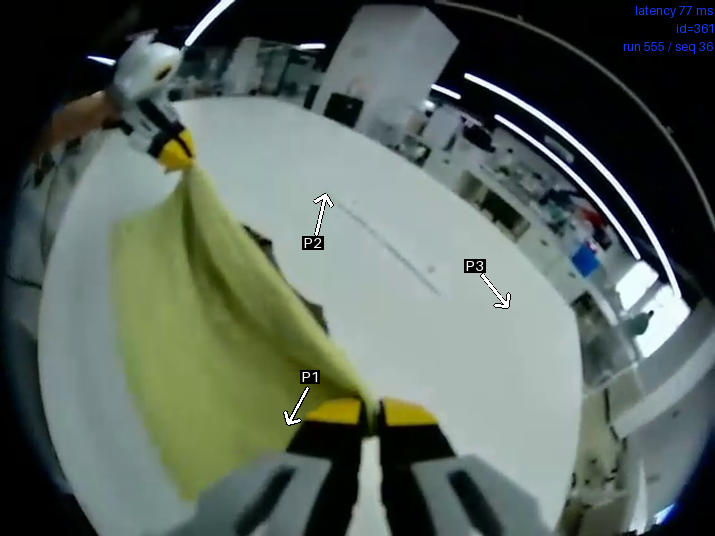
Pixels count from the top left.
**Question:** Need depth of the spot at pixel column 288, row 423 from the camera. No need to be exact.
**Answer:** 13 centimetres.

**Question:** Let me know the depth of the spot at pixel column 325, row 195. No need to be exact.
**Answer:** 43 centimetres.

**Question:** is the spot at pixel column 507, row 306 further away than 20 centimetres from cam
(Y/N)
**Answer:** Y.

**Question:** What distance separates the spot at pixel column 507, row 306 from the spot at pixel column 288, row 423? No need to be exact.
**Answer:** 45 centimetres.

